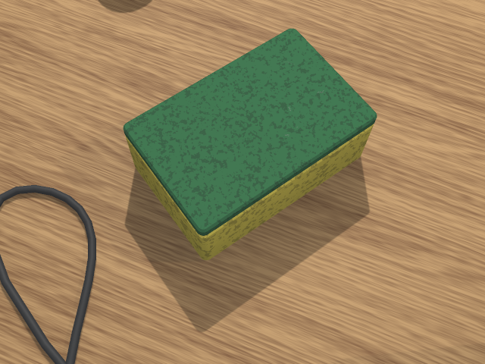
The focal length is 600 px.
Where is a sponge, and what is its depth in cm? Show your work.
Pixel: (248, 140)
Edge pixels: (157, 198), (339, 74)
Size in pixels = sqrt((339 - 157)^2 + (198 - 74)^2) = 220 px
True size ≈ 10.6 cm
Distance from the camera = focal length * true size / size in pixels = 600 * 10.6 / 220 = 28.9 cm
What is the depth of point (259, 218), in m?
0.287
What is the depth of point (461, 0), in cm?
36.5
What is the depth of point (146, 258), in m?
0.290
